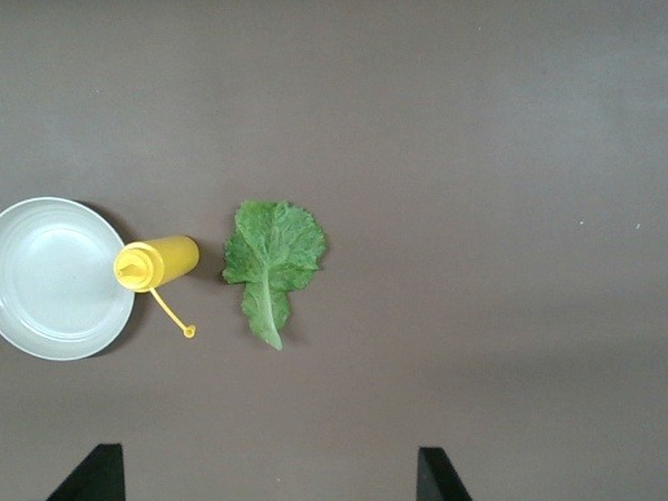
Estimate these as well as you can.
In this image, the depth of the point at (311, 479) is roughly 628 mm.
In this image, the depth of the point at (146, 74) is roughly 578 mm.
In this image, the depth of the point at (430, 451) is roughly 141 mm.
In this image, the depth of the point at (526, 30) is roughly 573 mm.
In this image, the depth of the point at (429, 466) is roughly 132 mm.
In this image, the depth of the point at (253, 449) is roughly 624 mm.
